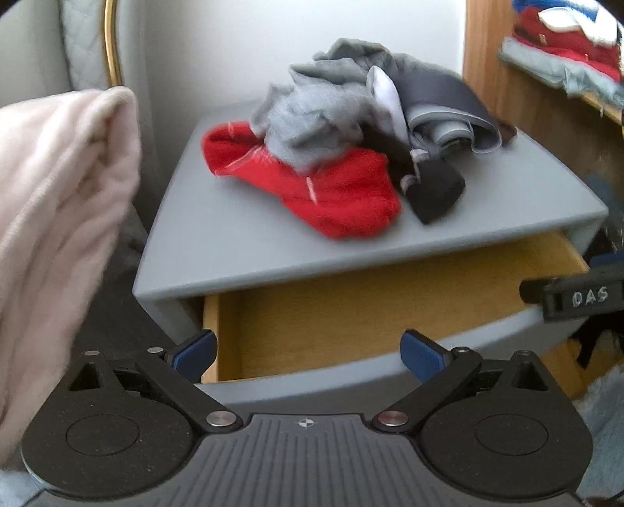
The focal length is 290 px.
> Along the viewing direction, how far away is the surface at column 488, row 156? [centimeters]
Around 23.7 centimeters.
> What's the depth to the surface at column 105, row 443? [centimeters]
Around 3.8 centimeters.
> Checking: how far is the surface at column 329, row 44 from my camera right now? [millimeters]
Looks like 376 millimeters.
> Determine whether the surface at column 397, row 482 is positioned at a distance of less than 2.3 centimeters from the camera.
No
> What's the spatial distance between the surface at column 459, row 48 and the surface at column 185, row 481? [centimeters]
approx 62.5 centimeters
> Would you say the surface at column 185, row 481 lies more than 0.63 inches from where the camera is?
Yes
